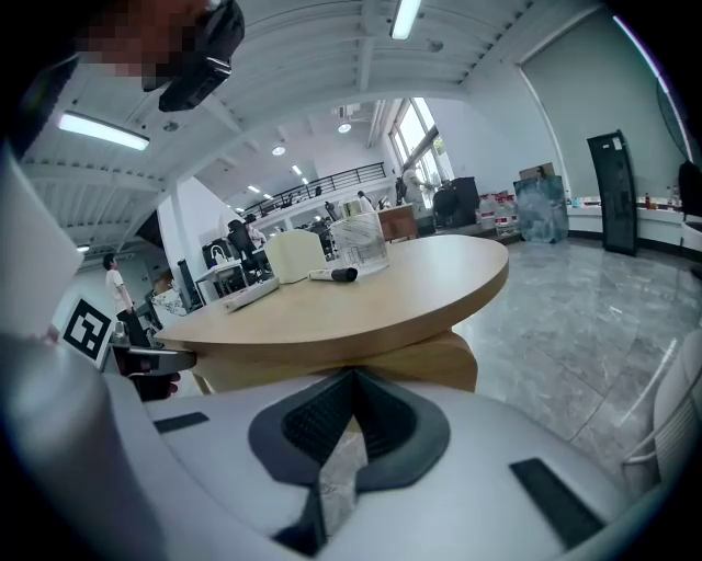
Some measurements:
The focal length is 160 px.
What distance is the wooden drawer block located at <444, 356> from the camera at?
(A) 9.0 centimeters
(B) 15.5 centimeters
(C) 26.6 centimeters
A
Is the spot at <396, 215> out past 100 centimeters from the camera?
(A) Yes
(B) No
A
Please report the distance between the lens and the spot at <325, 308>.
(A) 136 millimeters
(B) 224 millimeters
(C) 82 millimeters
A
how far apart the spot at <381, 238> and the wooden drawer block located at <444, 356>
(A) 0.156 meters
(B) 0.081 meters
A
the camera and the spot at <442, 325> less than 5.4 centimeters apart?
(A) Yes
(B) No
B
